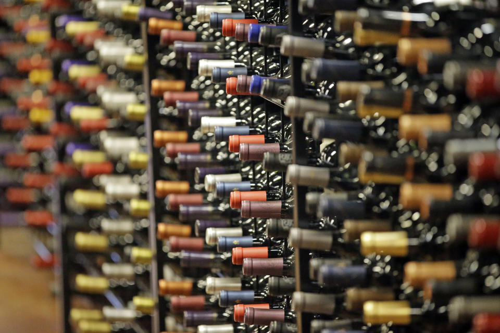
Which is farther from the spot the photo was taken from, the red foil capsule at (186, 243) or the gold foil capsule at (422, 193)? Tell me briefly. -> Farther: the red foil capsule
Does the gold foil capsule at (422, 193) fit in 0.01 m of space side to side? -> no
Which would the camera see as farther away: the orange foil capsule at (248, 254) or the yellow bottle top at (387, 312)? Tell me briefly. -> I'd go with the orange foil capsule.
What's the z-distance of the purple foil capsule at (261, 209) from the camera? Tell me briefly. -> Estimated at 1.47 m.
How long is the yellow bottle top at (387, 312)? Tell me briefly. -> Estimated 0.05 m.
